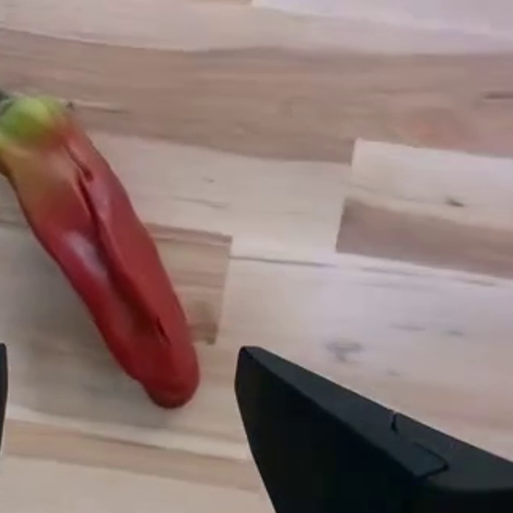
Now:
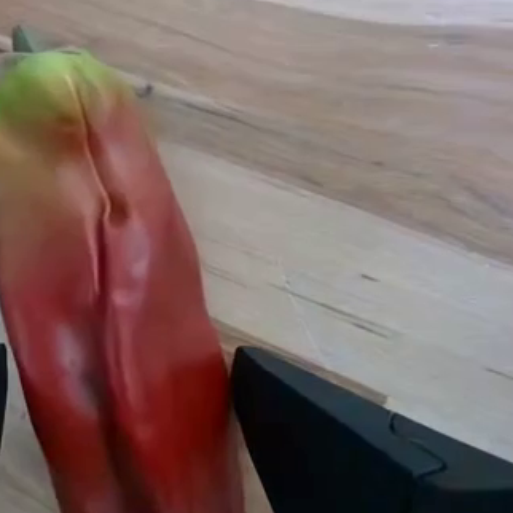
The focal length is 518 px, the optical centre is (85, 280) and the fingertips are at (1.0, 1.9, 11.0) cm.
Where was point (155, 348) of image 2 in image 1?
[123, 234]
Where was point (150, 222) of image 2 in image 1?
[102, 176]
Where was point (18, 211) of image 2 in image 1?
[32, 186]
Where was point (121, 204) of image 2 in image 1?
[87, 170]
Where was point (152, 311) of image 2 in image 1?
[117, 218]
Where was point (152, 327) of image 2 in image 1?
[119, 225]
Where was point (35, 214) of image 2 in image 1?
[42, 185]
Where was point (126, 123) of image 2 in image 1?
[74, 126]
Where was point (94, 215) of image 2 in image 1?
[75, 178]
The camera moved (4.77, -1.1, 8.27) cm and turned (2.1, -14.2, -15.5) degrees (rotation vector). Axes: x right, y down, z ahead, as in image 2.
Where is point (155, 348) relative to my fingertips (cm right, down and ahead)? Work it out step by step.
Match in image 1: (123, 234)
Lens distortion: small
Without the rotation = (123, 234) rotated by (-2.1, 14.2, 15.5) degrees = (265, 281)
Disparity in x = 265 - 155 = 110 px
Pixels from centre = 265 - 85 = 180 px
Depth = (focal length · move right - pixels from centre · move ahead) / disparity = (518 · 4.77 - 180 · 8.27) / 110 = (2470.86 - 1488.6) / 110 = 982.26 / 110 = 8.9 cm
Right of the camera = (x - centre x) · depth / focal length = (155 - 85) · 8.9 / 518 = 1.2 cm
Down from the camera = (y - centre y) · depth / focal length = (348 - 280) · 8.9 / 518 = 1.2 cm
Offset = (right, down, depth) - fingertips = (1.2, 1.2, 8.9) - (1.0, 1.9, 11.0) = (0.2, -0.7, -2.1) cm
If I closed now, would that point be between the fingertips? maybe
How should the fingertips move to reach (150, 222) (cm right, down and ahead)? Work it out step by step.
Match in image 1: (102, 176)
Lens distortion: small
Without the rotation = (102, 176) rotated by (-2.1, 14.2, 15.5) degrees = (258, 218)
Disparity in x = 258 - 150 = 108 px
Pixels from centre = 258 - 85 = 173 px
Depth = (focal length · move right - pixels from centre · move ahead) / disparity = (518 · 4.77 - 173 · 8.27) / 108 = (2470.86 - 1430.71) / 108 = 1040.15 / 108 = 9.6 cm
Right of the camera = (x - centre x) · depth / focal length = (150 - 85) · 9.6 / 518 = 1.2 cm
Down from the camera = (y - centre y) · depth / focal length = (222 - 280) · 9.6 / 518 = -1.1 cm
Offset = (right, down, depth) - fingertips = (1.2, -1.1, 9.6) - (1.0, 1.9, 11.0) = (0.2, -3.0, -1.4) cm
If I closed now, would that point be between the fingertips? no
